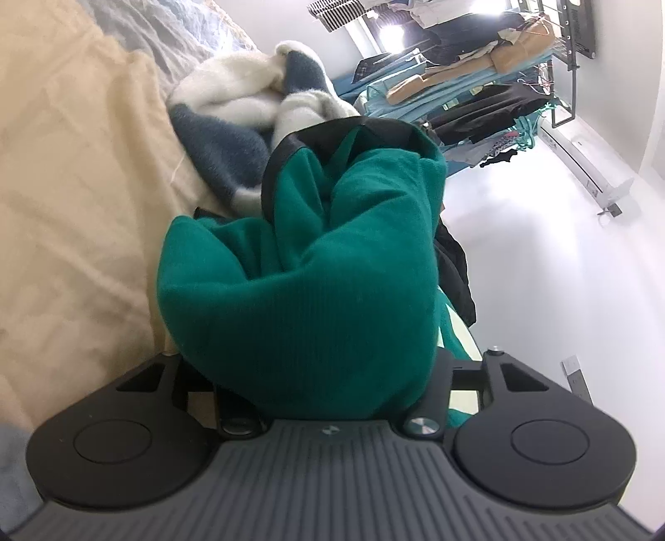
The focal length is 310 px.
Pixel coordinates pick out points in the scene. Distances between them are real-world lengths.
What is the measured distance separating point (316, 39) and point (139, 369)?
2.094 metres

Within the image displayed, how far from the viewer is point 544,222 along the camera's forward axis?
155.8 centimetres

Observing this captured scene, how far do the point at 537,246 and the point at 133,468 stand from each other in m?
1.936

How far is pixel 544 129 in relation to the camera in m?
1.714

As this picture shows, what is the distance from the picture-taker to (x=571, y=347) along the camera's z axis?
1168mm

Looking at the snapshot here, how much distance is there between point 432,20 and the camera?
72.0 centimetres

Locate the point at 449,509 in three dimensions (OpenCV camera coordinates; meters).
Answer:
(0.019, 0.040, 0.036)

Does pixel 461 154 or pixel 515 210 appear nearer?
pixel 461 154

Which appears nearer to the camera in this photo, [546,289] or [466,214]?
[546,289]

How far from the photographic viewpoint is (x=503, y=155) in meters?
1.458

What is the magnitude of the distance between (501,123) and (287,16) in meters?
1.368

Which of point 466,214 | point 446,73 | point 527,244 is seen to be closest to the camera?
point 446,73

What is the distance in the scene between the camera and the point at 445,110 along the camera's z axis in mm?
1401

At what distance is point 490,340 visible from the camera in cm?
143.4

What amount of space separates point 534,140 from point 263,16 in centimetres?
171.6

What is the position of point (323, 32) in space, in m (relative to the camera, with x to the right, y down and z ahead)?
(-0.050, -1.440, 1.560)

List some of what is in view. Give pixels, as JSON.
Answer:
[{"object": "beige-and-blue patchwork bed", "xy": [75, 175]}]

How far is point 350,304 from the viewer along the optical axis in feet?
0.197
